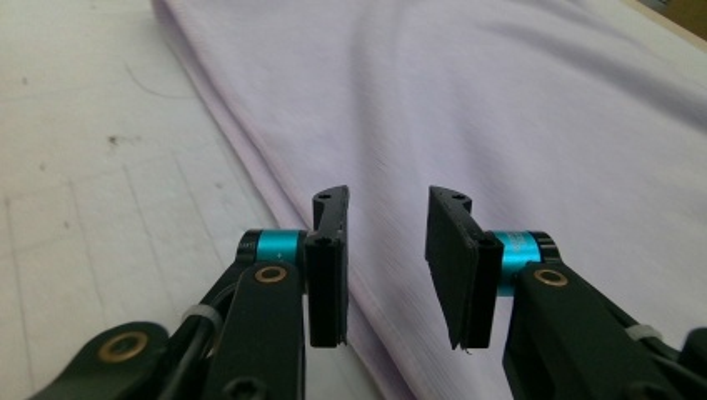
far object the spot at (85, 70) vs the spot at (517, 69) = the spot at (517, 69)
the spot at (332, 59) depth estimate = 22.3 cm
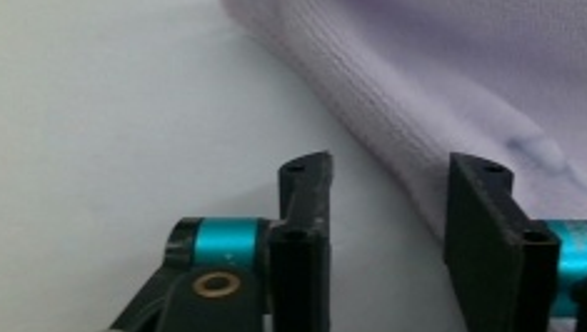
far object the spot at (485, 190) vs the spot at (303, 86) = the spot at (303, 86)
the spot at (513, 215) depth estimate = 7.5 cm
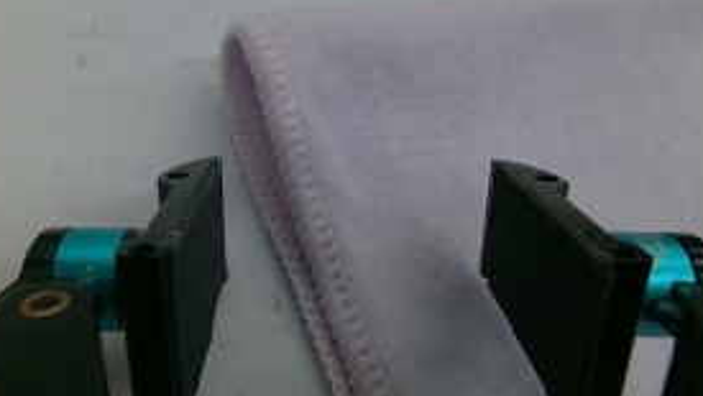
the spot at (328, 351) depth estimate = 10.1 cm
